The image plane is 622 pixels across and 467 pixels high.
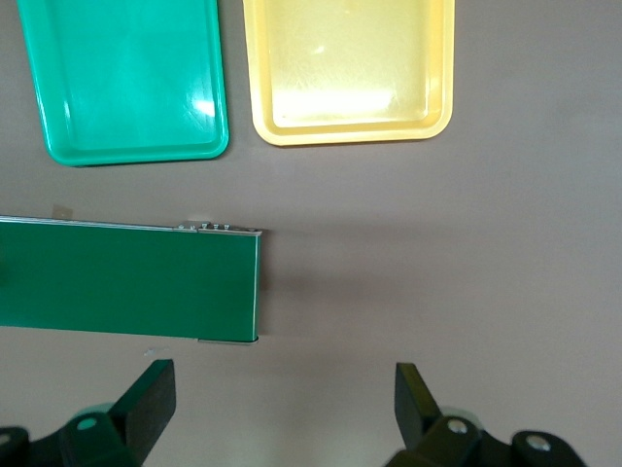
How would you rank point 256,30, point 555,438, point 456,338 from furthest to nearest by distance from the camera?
1. point 456,338
2. point 256,30
3. point 555,438

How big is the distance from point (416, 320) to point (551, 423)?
0.298m

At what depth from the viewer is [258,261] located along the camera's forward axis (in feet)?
1.654

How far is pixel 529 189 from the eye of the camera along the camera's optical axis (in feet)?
1.763

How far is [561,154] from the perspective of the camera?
0.526 meters

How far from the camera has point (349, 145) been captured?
52.7 centimetres

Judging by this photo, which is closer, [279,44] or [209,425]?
[279,44]

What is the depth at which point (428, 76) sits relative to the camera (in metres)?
0.505

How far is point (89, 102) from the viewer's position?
0.519m

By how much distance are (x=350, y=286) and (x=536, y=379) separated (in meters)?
0.343

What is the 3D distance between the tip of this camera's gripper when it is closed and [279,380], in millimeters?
476

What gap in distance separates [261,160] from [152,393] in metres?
0.435

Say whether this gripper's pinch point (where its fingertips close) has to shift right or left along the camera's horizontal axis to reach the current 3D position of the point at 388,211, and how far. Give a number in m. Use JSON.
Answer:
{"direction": "right", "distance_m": 0.119}

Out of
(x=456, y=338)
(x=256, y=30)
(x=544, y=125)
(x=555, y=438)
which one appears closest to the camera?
(x=555, y=438)

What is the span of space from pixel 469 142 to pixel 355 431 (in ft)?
1.607

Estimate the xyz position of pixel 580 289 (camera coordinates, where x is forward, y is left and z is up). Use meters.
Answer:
(0.568, -0.407, -0.083)

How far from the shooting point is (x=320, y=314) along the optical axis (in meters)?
0.580

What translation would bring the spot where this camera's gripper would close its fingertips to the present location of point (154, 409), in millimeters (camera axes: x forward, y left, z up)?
(-34, 45, -1)

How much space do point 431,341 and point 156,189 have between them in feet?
1.554

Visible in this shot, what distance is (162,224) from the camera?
1.815 feet

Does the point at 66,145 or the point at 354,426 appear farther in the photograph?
the point at 354,426

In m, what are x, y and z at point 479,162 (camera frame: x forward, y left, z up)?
(0.530, -0.235, 0.102)

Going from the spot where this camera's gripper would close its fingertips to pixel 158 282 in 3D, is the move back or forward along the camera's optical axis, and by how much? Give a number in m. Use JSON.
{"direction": "forward", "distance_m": 0.337}

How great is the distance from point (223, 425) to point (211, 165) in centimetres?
42.5

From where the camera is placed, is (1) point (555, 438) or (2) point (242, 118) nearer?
(1) point (555, 438)

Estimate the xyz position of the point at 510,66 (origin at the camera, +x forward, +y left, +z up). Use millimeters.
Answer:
(504, -266, 228)

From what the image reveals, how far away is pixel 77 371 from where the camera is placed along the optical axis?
604 mm
